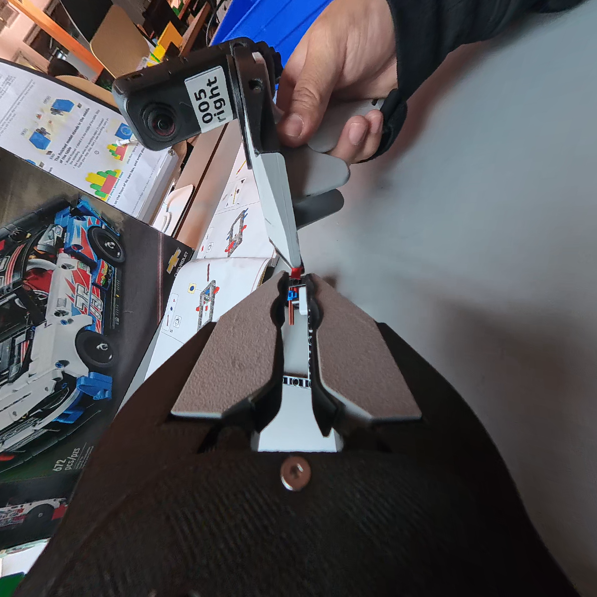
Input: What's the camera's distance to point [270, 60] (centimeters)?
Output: Point [270, 60] sits about 18.8 cm away.
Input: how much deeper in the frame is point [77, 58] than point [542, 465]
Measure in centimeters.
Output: My estimate is 415.3 cm.
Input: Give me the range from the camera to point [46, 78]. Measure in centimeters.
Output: The depth is 43.7 cm.
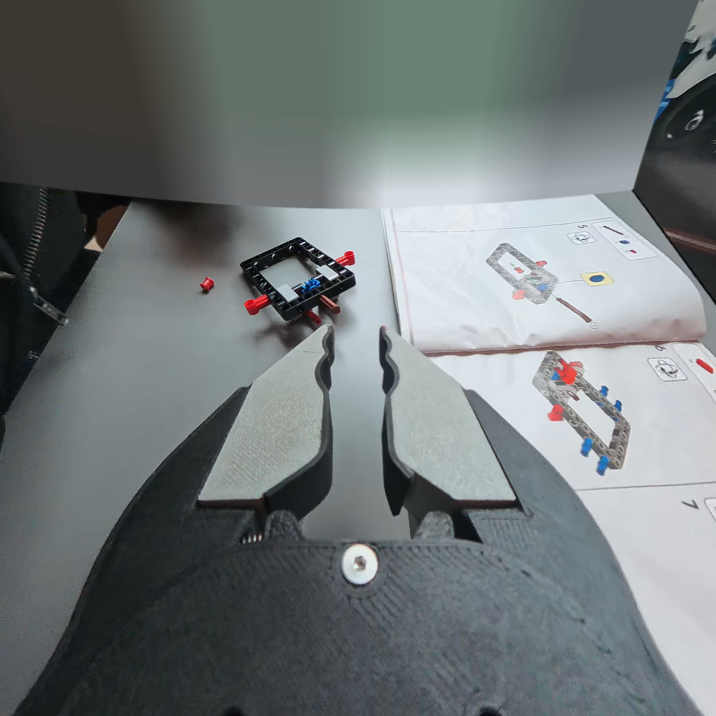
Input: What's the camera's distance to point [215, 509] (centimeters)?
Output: Point [215, 509] sits about 6.2 cm away.
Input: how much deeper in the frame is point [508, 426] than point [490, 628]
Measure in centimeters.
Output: My estimate is 3.9 cm.
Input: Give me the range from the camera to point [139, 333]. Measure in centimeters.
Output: The depth is 21.5 cm.
